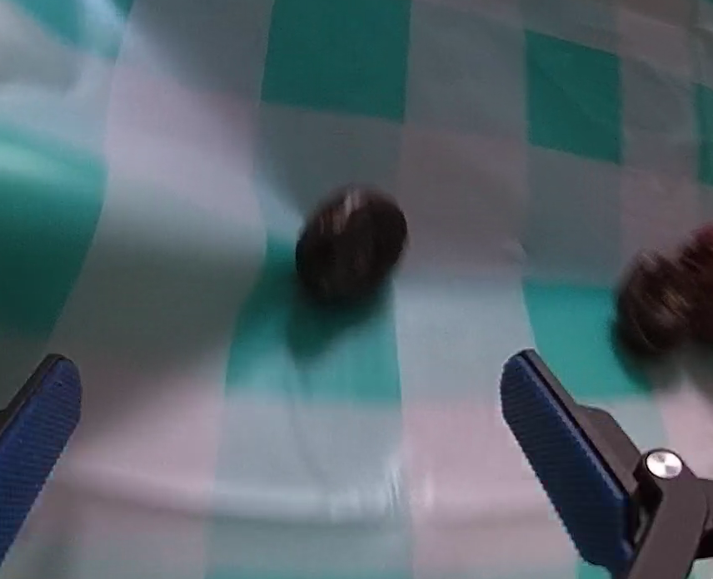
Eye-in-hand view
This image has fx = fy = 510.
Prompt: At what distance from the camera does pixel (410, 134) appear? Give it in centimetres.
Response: 19.5

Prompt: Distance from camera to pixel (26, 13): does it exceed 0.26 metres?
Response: No.

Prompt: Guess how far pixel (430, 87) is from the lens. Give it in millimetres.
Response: 195

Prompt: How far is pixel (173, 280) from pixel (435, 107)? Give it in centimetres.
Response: 12.4

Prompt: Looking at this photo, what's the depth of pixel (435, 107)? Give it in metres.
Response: 0.197

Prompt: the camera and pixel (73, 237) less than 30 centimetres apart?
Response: Yes.

